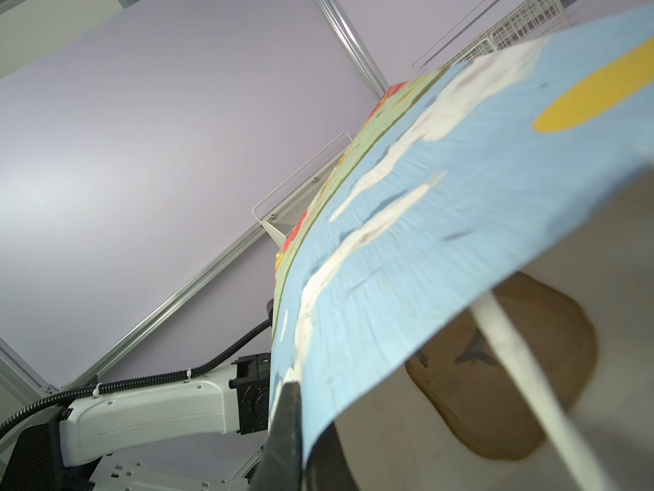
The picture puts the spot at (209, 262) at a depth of 61 centimetres.
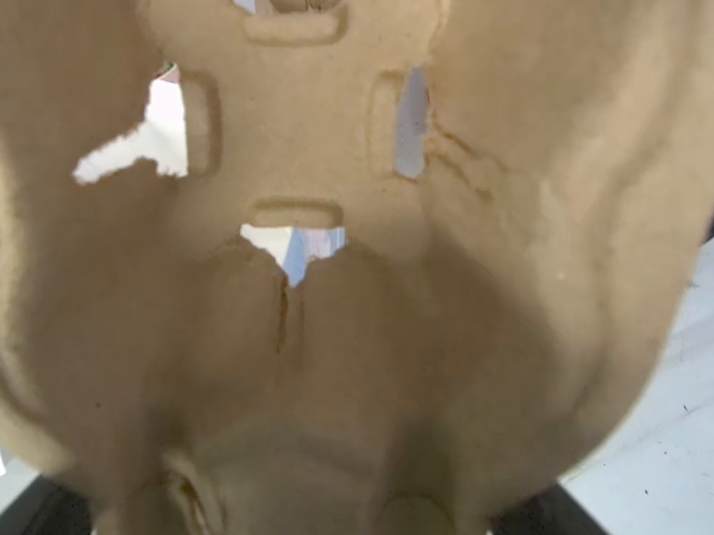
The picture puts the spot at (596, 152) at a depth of 7 centimetres.
